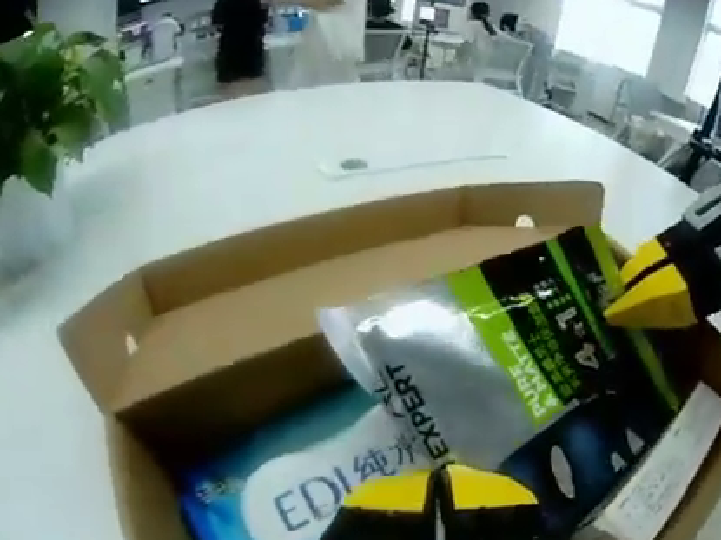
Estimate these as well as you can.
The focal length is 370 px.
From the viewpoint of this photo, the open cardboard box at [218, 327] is 18.6 cm away.
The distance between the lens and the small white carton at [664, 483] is 9.8 cm.
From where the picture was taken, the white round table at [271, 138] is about 59.2 cm away.
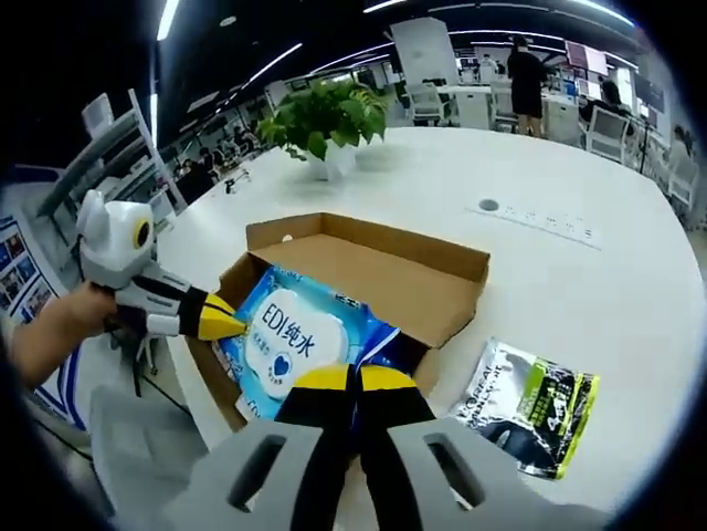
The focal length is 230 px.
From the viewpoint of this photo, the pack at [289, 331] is 16.2 cm away.
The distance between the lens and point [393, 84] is 429.1 cm.
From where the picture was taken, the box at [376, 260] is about 31.6 cm away.
